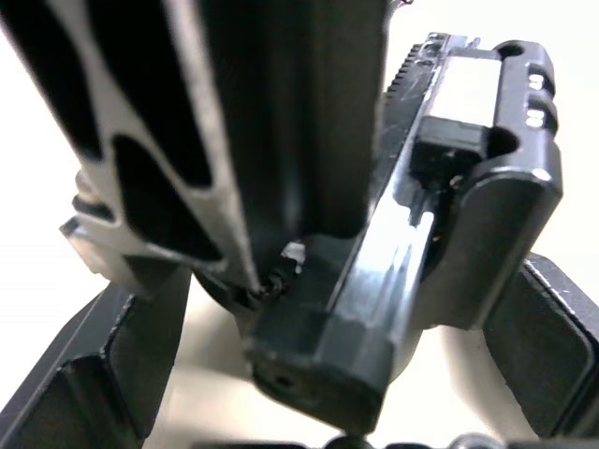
Input: Distance of pixel [239, 98] relative to pixel [346, 427] (m)?
Output: 0.056 metres
Input: How far off is pixel [204, 411] from pixel [554, 416] (m)?
Output: 0.071 metres
Input: Tell me the distance between pixel [578, 402] and pixel [330, 238]. In m, please.
Output: 0.052 metres
Input: Distance of pixel [330, 238] from the lens (m)?
Output: 0.056 metres
Input: Estimate depth: pixel [232, 58]. In m, please.
Output: 0.039 metres
Input: Camera distance of pixel [346, 427] (m)?
Output: 0.062 metres
